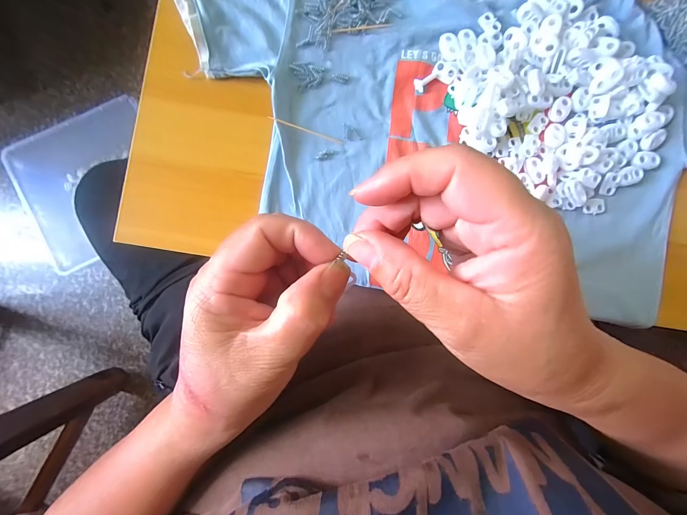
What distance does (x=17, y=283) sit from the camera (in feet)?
2.417

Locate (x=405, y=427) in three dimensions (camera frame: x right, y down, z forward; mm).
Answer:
(33, 92, 160)

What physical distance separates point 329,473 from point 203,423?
7.0cm

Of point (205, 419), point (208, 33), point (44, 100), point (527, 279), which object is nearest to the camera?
point (527, 279)

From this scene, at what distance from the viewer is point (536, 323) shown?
10.5 centimetres

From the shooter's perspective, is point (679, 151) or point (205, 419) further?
point (679, 151)

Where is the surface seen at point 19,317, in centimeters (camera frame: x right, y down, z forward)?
(-81.7, 15.2, 74.4)

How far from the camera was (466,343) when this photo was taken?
0.372 ft

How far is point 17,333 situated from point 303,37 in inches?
39.93

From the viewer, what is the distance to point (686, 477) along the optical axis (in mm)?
171

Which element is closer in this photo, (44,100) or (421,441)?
(421,441)

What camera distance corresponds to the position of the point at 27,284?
73.9cm

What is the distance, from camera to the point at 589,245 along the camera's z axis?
246 mm

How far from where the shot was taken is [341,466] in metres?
0.155

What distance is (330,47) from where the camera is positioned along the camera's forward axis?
0.242 meters

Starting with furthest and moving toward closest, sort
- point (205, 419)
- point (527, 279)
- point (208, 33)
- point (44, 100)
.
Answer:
1. point (44, 100)
2. point (208, 33)
3. point (205, 419)
4. point (527, 279)

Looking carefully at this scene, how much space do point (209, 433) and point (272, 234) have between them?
10.2 centimetres

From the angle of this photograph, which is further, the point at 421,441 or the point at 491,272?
the point at 421,441

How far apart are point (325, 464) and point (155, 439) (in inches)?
3.57

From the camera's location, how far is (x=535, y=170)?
9.45 inches

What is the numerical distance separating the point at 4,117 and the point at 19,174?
0.990ft

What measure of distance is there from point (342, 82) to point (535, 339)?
23.0 cm

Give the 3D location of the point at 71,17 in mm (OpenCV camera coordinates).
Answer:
(-792, -697, 858)
